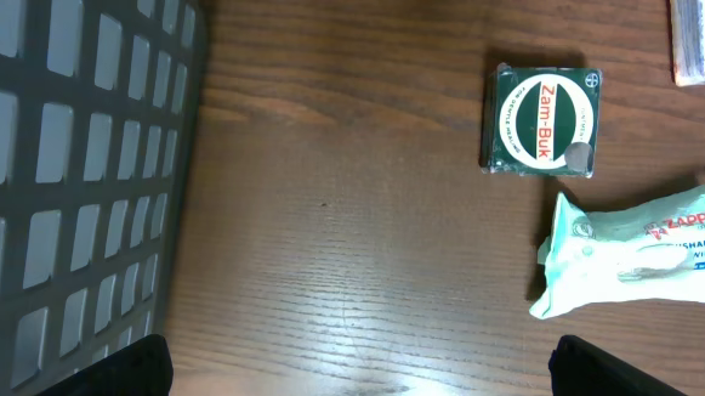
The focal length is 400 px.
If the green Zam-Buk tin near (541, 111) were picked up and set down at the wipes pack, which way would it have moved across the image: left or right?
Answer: right
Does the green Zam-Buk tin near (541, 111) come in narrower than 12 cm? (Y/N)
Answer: Y
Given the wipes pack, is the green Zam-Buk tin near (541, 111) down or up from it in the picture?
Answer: up
